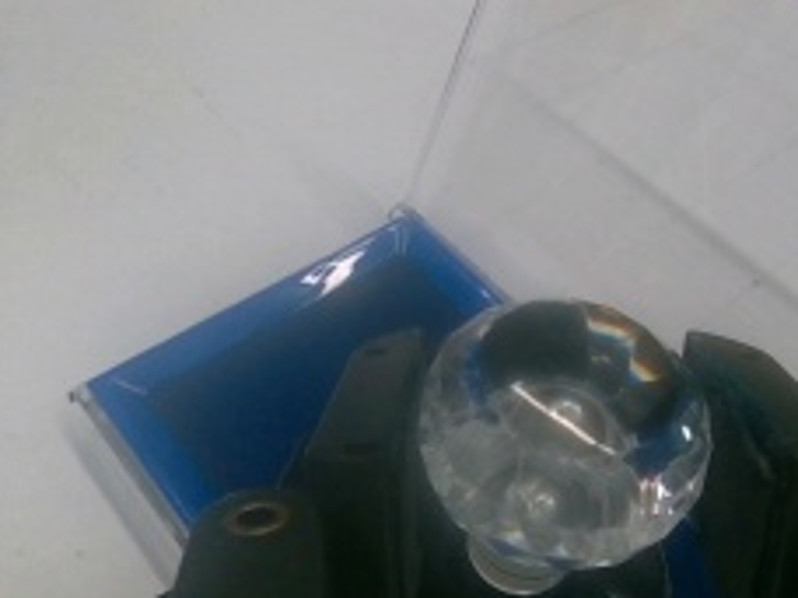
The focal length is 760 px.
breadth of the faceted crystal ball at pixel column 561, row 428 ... 32 mm
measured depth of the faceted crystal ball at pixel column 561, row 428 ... 83 mm
